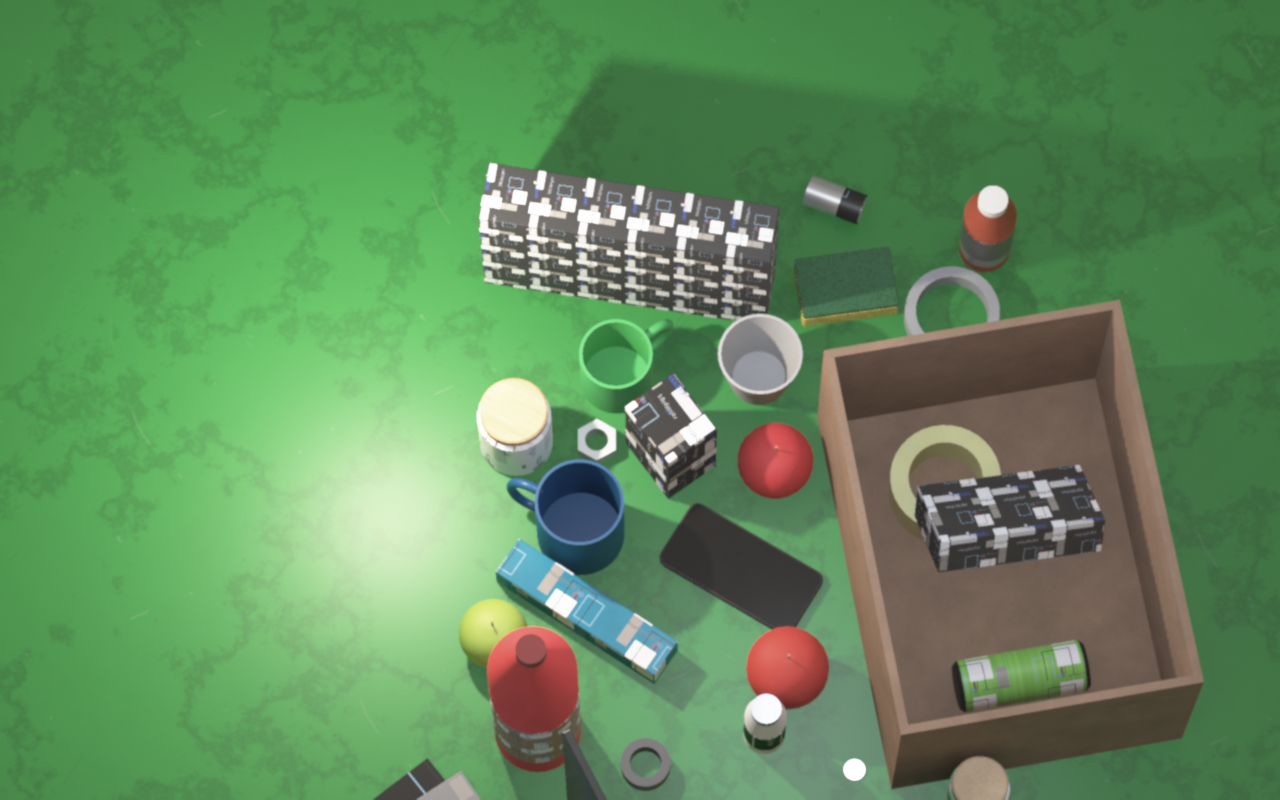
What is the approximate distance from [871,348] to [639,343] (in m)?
0.30

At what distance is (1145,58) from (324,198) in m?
0.88

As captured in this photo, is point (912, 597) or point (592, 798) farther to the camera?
point (912, 597)

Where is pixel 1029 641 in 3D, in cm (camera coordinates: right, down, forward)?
(39.7, 24.6, 524.6)

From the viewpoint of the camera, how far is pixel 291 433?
532.1 centimetres

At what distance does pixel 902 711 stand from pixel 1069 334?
446 millimetres

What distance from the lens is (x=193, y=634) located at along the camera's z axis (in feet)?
17.24

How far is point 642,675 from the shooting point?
523.4 centimetres

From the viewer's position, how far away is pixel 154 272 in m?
5.38

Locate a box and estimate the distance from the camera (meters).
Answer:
(627,243), 5.186 meters

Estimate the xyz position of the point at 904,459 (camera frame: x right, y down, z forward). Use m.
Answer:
(0.270, 0.061, 5.257)

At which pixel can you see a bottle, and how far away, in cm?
(534, 697), 497.1 cm

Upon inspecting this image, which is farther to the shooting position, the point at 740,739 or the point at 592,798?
the point at 740,739

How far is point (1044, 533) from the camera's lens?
516.4cm

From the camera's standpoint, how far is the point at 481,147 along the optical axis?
541.9 centimetres

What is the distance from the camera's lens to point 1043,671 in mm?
5182

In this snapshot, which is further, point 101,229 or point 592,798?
point 101,229

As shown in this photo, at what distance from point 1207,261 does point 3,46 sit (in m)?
1.29

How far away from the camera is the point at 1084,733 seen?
5.12m
